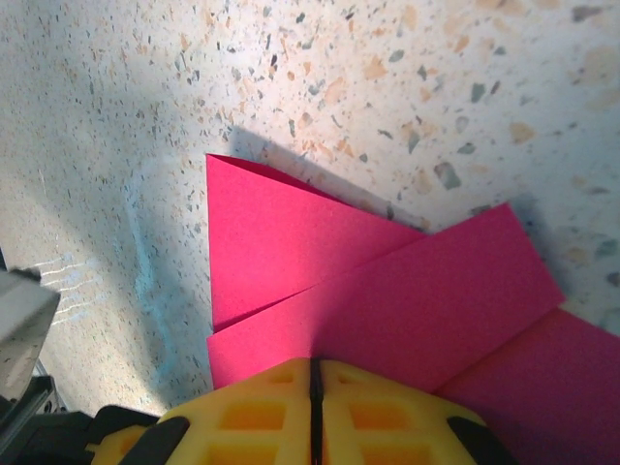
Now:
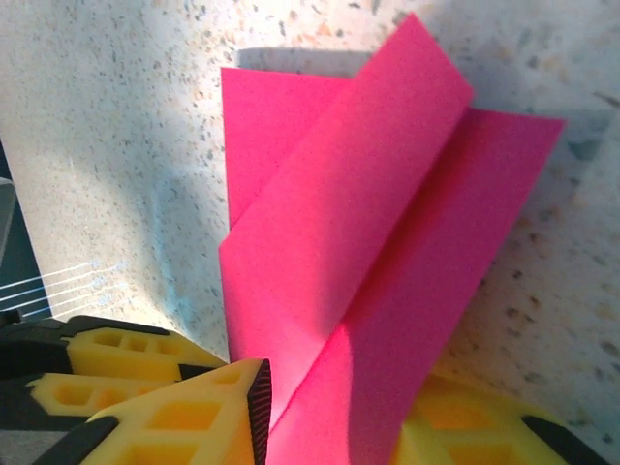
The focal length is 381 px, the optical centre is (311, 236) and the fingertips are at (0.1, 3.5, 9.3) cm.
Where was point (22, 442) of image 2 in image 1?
out of view
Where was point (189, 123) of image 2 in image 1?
[174, 187]
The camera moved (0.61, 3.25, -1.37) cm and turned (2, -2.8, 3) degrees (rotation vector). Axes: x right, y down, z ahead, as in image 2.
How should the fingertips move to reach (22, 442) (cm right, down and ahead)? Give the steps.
Same point in image 1: out of view, so can't triangulate
Depth ≈ 9.7 cm
Right of the camera = (x − centre x) × depth / focal length = (22 − 311) × 9.7 / 381 = -7.4 cm
Down from the camera = (y − centre y) × depth / focal length = (442 − 236) × 9.7 / 381 = 5.2 cm
From the fingertips = (right, down, depth) − fingertips = (-7.4, 5.2, 9.7) − (0.1, 3.5, 9.3) = (-7.5, 1.7, 0.4) cm
Would the fingertips close on that exact spot? no
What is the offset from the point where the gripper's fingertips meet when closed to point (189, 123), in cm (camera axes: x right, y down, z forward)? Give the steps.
Same point in image 1: (174, 187)
Lens distortion: small
Without the rotation = (174, 187) rotated by (-2, 2.8, -3) degrees = (193, 208)
Disparity in y = 208 − 123 = 85 px
Pixels from centre = 208 − 236 = -28 px
Depth = (focal length × move down − pixels from centre × move ahead) / disparity = (381 × 3.25 − (-28) × (-1.37)) / 85 = (1238.25 − 38.36) / 85 = 1199.89 / 85 = 14.1 cm
Right of the camera = (x − centre x) × depth / focal length = (189 − 311) × 14.1 / 381 = -4.5 cm
Down from the camera = (y − centre y) × depth / focal length = (123 − 236) × 14.1 / 381 = -4.2 cm
From the fingertips = (right, down, depth) − fingertips = (-4.5, -4.2, 14.1) − (0.1, 3.5, 9.3) = (-4.6, -7.7, 4.8) cm
Would the fingertips close on that exact spot? no
